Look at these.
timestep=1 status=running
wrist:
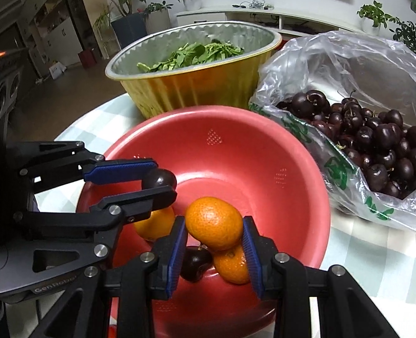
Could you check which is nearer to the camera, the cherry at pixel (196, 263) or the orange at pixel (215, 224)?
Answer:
I'd say the orange.
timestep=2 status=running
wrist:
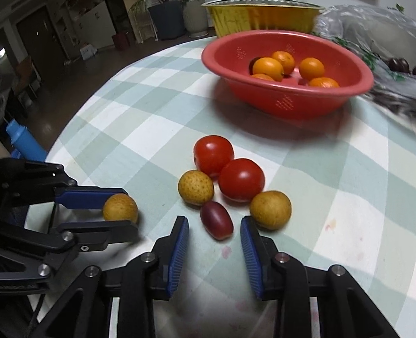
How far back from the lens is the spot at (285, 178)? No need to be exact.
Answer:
Roughly 143 millimeters.
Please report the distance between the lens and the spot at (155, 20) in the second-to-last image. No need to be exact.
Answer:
Its depth is about 1481 millimeters.
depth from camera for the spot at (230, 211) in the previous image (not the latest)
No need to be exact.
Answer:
That's 108 millimeters.
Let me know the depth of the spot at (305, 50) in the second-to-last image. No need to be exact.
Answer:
Somewhere near 159 millimeters.
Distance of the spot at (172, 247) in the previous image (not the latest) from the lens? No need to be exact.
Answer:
I'd say 87 millimeters.
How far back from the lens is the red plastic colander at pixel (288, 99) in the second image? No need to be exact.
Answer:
Somewhere near 144 millimeters.
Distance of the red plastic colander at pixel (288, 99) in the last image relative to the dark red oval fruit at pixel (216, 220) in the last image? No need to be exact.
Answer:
approx 113 millimeters
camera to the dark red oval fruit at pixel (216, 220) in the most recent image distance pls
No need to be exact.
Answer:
118 millimeters or so.
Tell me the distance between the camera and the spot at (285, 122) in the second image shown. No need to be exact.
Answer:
Close to 179 millimeters.
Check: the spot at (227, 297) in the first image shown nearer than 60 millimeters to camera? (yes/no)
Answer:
No.
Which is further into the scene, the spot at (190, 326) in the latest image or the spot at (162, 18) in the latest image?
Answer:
Looks like the spot at (162, 18) in the latest image.
